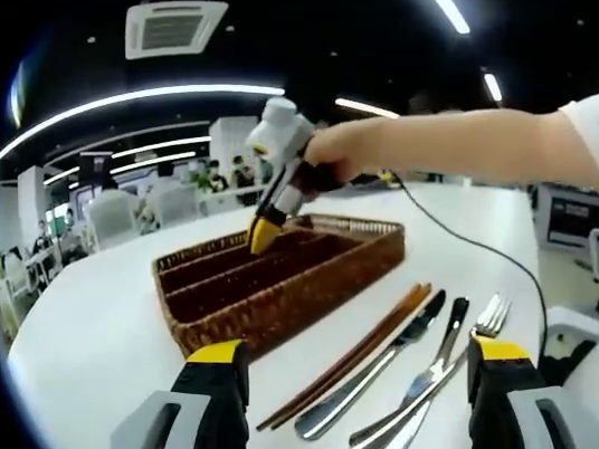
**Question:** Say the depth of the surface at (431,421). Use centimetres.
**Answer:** 8.7 centimetres

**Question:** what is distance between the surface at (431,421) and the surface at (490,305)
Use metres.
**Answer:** 0.156 metres

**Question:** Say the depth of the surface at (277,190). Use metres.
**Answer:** 0.285 metres

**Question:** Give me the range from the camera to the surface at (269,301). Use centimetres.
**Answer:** 19.5 centimetres

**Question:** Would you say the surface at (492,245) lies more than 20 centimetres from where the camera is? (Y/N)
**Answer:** Y

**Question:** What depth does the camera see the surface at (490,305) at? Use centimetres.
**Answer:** 17.7 centimetres

